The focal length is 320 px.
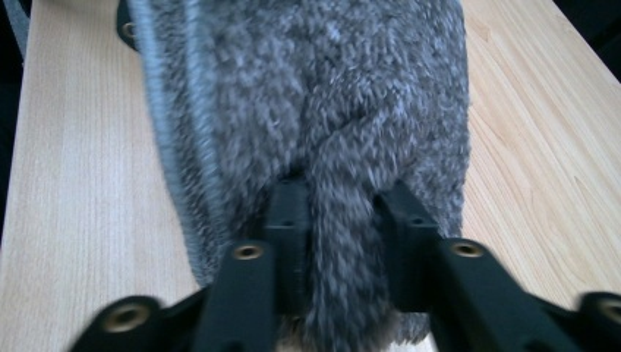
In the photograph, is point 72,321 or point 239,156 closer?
point 239,156

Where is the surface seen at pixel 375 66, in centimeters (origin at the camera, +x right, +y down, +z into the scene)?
(2.2, -3.6, 10.4)

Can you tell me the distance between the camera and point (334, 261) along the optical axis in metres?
0.086

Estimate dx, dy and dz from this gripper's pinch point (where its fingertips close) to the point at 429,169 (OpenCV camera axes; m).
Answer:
(0.034, -0.009, 0.001)

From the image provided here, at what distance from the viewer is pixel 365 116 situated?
9.7 cm

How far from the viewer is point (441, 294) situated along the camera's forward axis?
6.7cm

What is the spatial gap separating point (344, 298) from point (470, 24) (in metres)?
0.390

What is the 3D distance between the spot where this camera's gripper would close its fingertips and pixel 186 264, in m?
0.104

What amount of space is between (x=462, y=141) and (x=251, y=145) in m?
0.086

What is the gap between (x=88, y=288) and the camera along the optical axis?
0.154m

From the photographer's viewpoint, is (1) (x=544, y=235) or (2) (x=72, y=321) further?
(1) (x=544, y=235)

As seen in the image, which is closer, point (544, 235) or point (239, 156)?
point (239, 156)

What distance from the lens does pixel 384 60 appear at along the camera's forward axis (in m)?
0.106

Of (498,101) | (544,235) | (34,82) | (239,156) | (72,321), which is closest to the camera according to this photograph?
(239,156)

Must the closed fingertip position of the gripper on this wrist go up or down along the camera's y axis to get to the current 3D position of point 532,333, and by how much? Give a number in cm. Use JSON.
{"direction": "down", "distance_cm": 1.7}

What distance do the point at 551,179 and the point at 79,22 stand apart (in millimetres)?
396

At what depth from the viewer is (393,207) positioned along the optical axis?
8.4 centimetres

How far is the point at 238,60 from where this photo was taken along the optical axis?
0.311ft

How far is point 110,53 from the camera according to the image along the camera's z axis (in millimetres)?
217

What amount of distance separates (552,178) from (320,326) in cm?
29.4

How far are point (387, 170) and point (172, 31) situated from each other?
75 millimetres

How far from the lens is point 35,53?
20.2 cm

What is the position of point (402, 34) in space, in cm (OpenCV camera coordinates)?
(3.4, -5.2, 11.6)

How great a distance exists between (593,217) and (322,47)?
30.4 cm

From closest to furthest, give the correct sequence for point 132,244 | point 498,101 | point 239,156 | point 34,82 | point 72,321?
point 239,156 < point 72,321 < point 132,244 < point 34,82 < point 498,101

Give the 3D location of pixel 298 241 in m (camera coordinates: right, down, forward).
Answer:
(-0.003, 0.016, 0.076)

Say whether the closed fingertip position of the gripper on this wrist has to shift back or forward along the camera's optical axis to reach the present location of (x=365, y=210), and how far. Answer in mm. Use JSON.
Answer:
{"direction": "back", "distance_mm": 22}
